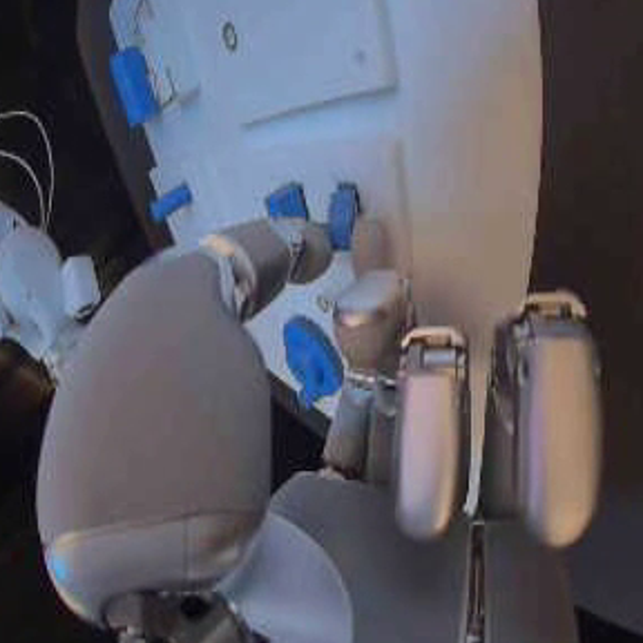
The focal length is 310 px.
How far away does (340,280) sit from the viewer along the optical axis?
177 mm

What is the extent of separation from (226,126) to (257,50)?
0.06 metres

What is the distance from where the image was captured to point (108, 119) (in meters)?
0.38

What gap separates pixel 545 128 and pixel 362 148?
0.07m

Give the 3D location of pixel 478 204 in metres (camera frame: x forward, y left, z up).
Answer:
(0.101, -0.058, 0.034)

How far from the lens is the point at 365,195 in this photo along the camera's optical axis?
0.13 m

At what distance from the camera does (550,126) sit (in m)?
0.07

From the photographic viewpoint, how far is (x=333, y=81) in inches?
4.16

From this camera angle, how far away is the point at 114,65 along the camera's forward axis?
19.1 cm

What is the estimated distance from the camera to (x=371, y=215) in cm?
13.0

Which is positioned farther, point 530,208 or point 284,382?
point 284,382

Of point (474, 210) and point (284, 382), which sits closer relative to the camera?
point (474, 210)

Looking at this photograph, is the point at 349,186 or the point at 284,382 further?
the point at 284,382

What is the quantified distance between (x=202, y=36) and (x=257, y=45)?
0.06 metres

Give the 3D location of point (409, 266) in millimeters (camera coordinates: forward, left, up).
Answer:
(135, -40, 20)

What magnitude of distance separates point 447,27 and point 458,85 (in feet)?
0.05

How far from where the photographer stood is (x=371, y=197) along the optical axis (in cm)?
12.7

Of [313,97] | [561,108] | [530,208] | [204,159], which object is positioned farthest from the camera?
[204,159]

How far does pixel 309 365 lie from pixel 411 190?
0.465 feet

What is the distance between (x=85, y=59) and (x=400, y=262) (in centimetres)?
59.4

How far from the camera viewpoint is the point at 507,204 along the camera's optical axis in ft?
0.31

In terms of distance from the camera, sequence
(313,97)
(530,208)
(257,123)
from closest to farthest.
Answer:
(530,208)
(313,97)
(257,123)

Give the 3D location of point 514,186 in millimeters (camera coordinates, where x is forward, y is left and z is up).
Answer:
(89, -67, 36)
